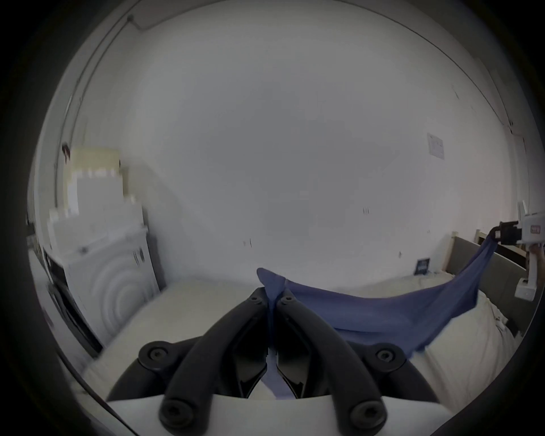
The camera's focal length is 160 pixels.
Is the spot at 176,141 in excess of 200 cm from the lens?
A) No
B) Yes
A) No
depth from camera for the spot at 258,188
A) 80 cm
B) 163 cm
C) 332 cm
A) 80 cm
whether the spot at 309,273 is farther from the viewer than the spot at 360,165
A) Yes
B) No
A) Yes
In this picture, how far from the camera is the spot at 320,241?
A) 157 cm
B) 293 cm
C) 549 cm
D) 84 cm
D) 84 cm
